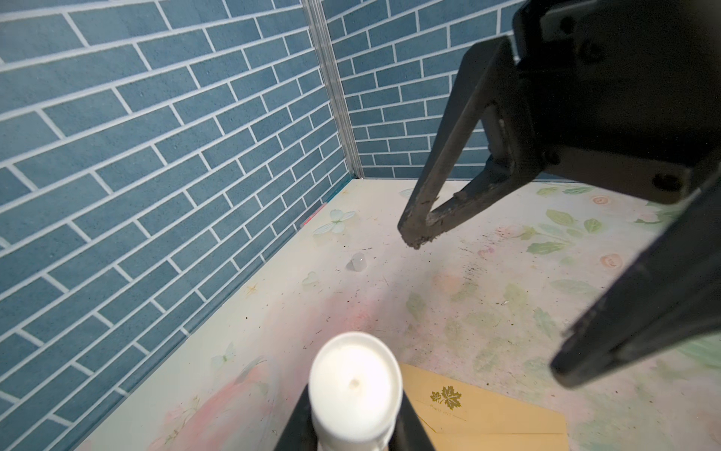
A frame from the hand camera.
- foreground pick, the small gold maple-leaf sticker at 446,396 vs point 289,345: The small gold maple-leaf sticker at 446,396.
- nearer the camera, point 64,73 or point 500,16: Point 64,73.
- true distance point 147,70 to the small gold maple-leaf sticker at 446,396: 62.5 cm.
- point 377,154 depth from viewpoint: 79.0 cm.
